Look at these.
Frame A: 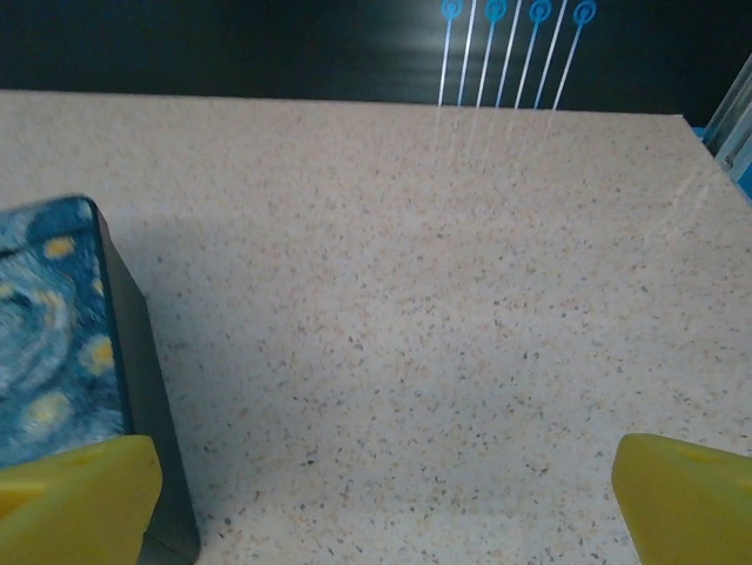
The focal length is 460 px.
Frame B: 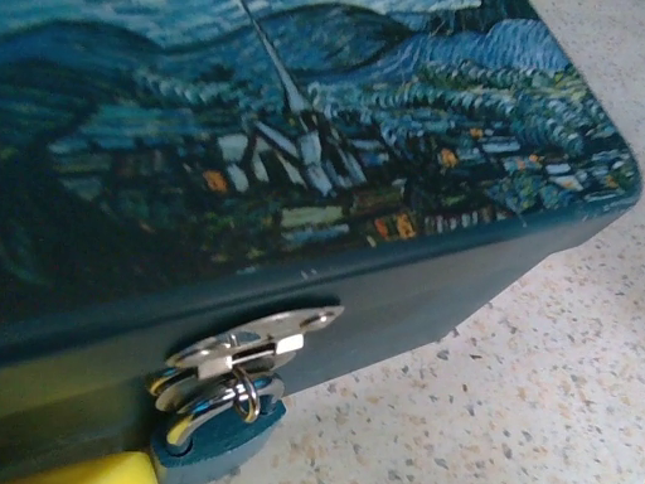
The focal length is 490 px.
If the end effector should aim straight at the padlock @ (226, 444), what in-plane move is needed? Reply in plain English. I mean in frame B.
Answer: The offset is 0.033 m left and 0.006 m up.
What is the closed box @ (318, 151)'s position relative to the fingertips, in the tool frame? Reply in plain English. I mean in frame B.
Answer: Go 0.011 m left, 0.061 m up and 0.002 m back.
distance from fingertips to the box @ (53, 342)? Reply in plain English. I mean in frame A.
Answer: The gap is 0.148 m.
